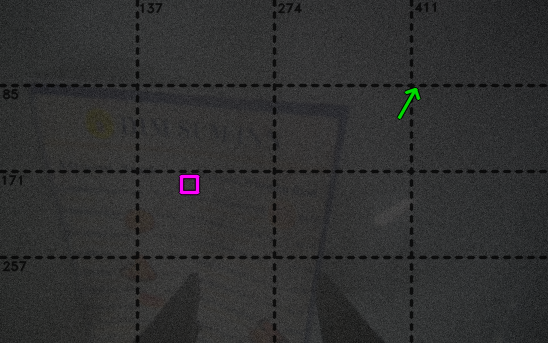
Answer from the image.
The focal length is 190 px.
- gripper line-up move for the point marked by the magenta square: 3.8 centimetres left, 4.0 centimetres up
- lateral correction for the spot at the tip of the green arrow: right
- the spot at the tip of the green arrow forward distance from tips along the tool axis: 0.9 centimetres
